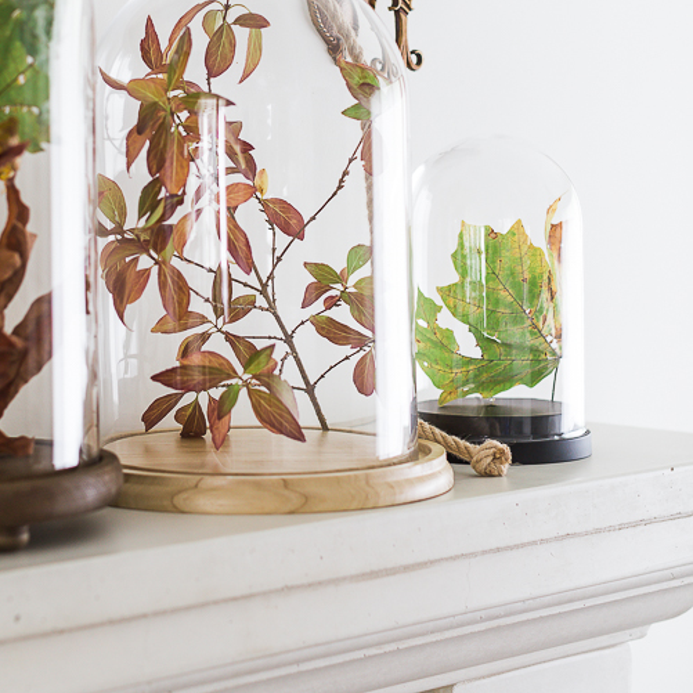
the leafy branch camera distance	97.7 centimeters.
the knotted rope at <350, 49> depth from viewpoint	104.1 centimeters.
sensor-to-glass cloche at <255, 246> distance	106.9 centimeters.
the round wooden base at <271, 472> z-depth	92.9 centimeters.
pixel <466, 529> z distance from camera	92.8 centimeters.
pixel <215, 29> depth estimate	101.6 centimeters.
